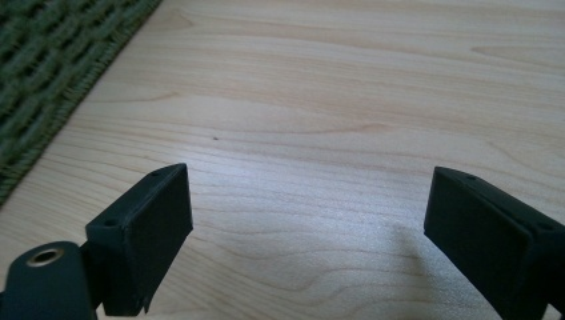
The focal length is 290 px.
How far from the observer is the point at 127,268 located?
61 mm

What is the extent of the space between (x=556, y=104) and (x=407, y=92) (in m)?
0.067

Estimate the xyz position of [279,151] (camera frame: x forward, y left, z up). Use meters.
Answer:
(0.139, 0.001, 0.004)

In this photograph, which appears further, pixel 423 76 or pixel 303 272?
pixel 423 76

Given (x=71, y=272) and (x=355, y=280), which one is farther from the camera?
(x=355, y=280)

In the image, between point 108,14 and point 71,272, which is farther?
point 108,14

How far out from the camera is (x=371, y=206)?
12.0 centimetres

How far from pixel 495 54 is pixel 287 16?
0.405 ft

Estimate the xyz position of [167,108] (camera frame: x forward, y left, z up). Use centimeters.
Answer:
(16.1, 6.4, 2.8)

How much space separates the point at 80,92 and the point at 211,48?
3.15 inches

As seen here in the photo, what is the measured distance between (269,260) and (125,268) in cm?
6.2

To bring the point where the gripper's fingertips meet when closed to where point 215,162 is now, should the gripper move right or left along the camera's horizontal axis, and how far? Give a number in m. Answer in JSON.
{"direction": "left", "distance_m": 0.041}

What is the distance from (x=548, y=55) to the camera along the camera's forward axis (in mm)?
151

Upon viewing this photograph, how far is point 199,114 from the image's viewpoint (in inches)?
6.15

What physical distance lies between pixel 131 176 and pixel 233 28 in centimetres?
11.5

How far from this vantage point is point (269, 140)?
14.2 centimetres

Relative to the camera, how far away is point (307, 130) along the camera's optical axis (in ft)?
0.470

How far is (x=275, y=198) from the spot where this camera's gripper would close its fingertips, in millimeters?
21

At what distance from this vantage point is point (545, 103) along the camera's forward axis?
13.7 cm

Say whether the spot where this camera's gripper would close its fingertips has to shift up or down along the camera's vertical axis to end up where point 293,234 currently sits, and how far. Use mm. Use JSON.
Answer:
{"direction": "down", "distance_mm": 24}

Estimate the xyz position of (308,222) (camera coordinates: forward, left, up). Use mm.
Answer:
(120, -11, -26)

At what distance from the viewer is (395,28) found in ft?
0.572

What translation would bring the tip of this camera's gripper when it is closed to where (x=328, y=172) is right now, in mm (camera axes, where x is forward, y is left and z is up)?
(18, -12, 1)

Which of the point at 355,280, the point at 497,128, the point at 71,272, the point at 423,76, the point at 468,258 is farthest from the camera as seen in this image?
the point at 423,76

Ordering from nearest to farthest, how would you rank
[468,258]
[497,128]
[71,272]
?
[71,272] → [468,258] → [497,128]

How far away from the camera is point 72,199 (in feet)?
0.449

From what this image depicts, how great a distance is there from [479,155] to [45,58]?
0.212 m
